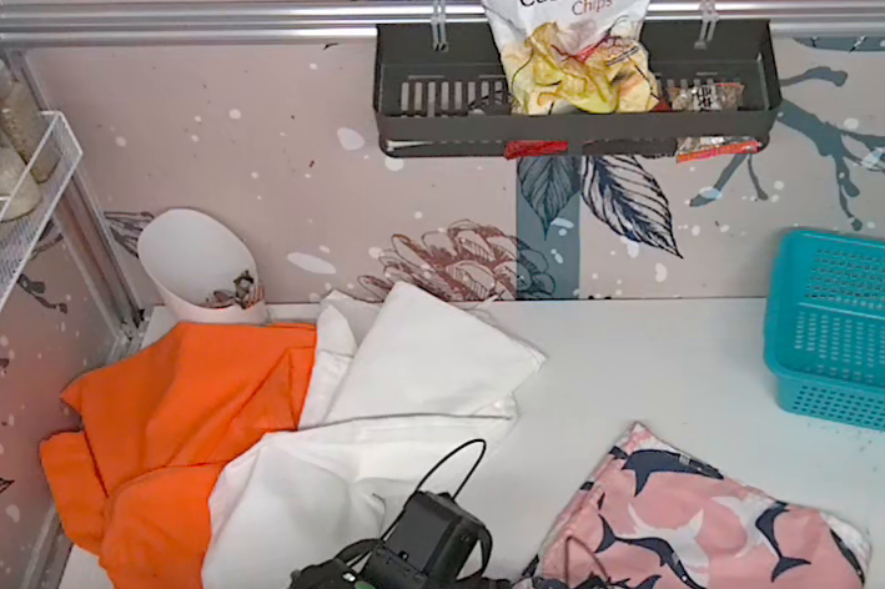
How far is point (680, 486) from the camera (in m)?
1.046
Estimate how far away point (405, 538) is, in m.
0.687
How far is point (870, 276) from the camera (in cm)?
118.8
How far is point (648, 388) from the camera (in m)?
1.141
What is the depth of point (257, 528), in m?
0.970
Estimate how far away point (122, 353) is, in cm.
127.9
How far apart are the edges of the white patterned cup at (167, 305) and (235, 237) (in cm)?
12.1
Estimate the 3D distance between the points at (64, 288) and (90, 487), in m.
0.269
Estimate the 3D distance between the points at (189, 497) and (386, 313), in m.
0.325
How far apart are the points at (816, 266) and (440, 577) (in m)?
0.735
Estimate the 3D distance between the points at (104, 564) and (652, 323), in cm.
73.0
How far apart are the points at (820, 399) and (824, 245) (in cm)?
23.3
